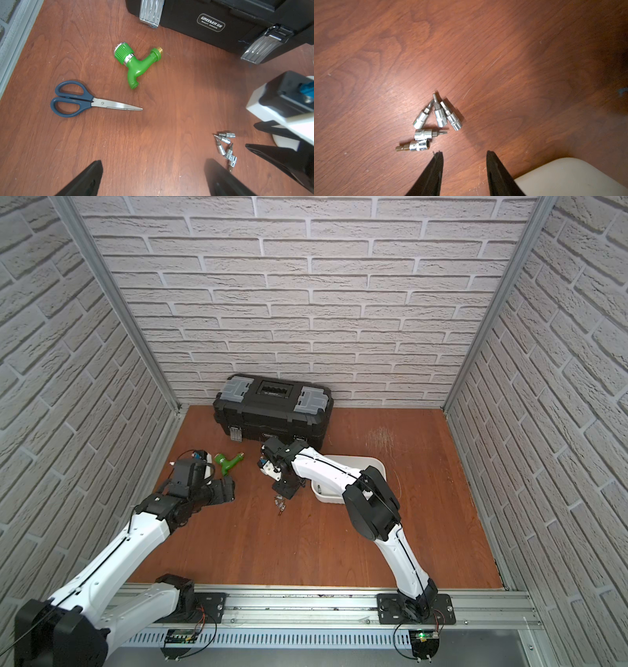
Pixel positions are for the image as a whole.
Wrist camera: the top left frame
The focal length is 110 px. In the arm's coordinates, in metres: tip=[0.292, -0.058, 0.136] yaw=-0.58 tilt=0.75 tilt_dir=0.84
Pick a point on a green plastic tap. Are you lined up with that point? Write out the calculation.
Green plastic tap: pixel (136, 63)
Spot straight below the gripper: (146, 147)
Gap right in the picture ≈ -0.024 m
Gap up in the picture ≈ 0.154 m
Picture right, in the arm's axes = (cos(yaw), sin(yaw)) = (cos(-0.58), sin(-0.58)) = (0.836, -0.548)
Picture up, in the arm's axes = (-sin(yaw), cos(yaw)) = (0.548, 0.836)
Move = gap right * picture right + gap up * picture up = -0.024 * (0.836, -0.548) + 0.154 * (0.548, 0.836) = (0.064, 0.142) m
Goal = tip + move = (0.292, -0.058) + (0.064, 0.142) = (0.356, 0.084) m
Length of the move = sqrt(0.064^2 + 0.142^2) = 0.156 m
Lined up (within 0.02 m)? 0.156 >= 0.02, so no
